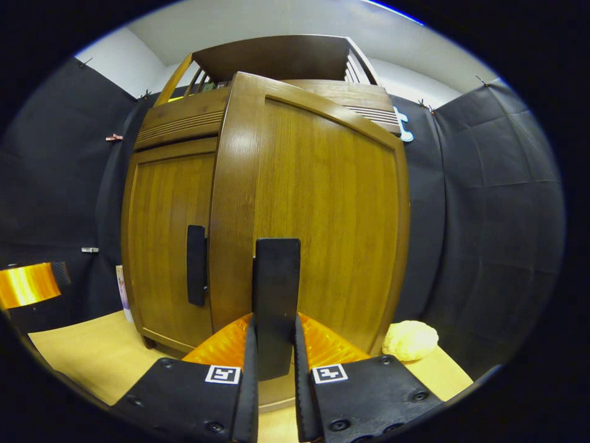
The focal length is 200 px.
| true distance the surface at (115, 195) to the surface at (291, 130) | 984 millimetres |
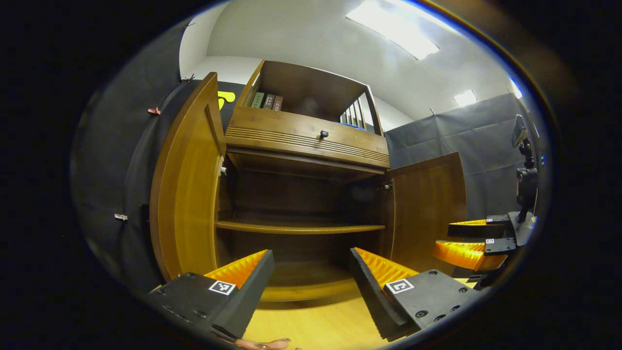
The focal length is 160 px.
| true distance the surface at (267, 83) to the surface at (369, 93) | 577 millimetres |
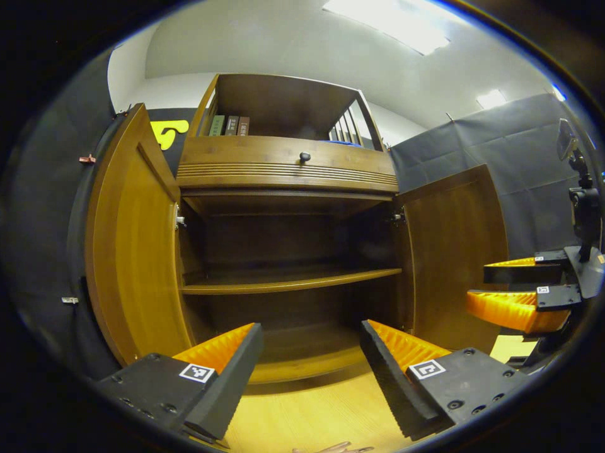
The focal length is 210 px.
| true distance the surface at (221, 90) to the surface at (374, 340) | 956 millimetres |
